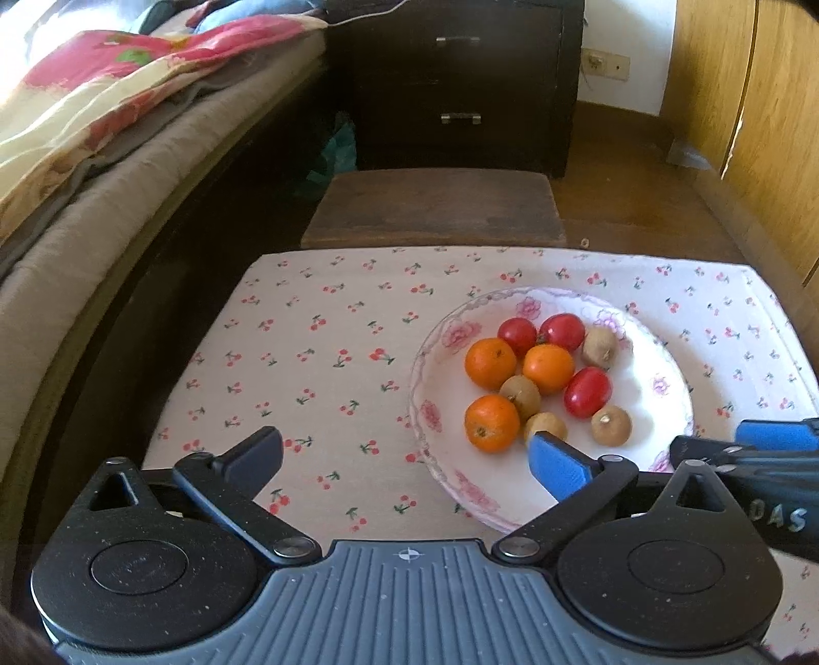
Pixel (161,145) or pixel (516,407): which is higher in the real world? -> Pixel (161,145).
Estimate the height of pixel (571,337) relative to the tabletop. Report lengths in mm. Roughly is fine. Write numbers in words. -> Twenty-eight millimetres.
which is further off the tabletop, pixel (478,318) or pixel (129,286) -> Pixel (129,286).
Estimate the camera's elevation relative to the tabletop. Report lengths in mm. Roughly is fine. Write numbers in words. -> Two hundred twenty-one millimetres.
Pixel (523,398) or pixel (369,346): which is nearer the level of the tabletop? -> Pixel (369,346).
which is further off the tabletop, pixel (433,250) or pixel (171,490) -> Pixel (171,490).
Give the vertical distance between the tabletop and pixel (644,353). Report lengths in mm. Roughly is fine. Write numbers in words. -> Twenty-four millimetres.
